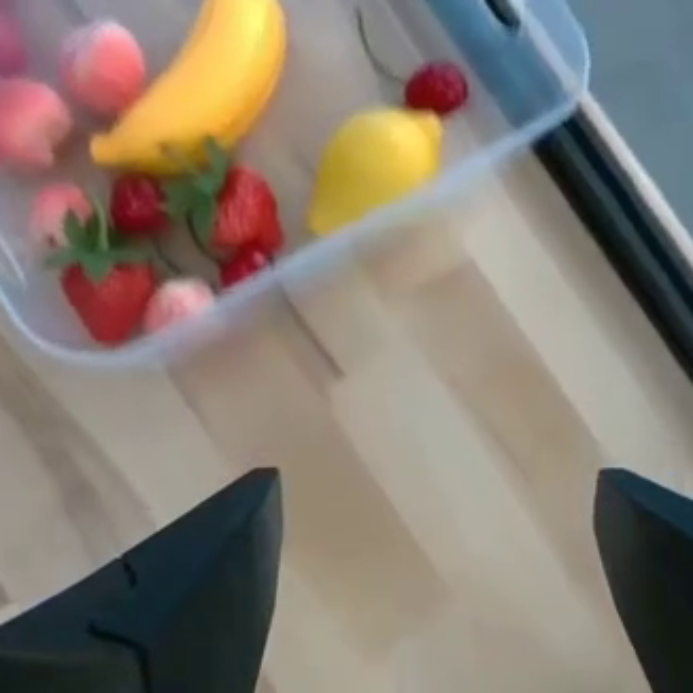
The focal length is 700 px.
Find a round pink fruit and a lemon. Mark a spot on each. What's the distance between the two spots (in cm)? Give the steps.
Round pink fruit: at (105, 56), depth ≈ 24.5 cm
Lemon: at (383, 151), depth ≈ 24.9 cm
Gap in the image plane ≈ 10.5 cm
Depth gap = 24.9 - 24.5 = 0.4 cm
Distance = √(gap in the image plane² + depth gap²) = √(10.5² + 0.4²) = 10.5 cm
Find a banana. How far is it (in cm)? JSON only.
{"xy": [205, 103], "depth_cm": 24.8}
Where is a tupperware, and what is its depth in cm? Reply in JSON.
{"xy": [515, 41], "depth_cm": 25.2}
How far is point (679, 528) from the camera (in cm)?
8.3
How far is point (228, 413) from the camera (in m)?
0.27
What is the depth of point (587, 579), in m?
0.28
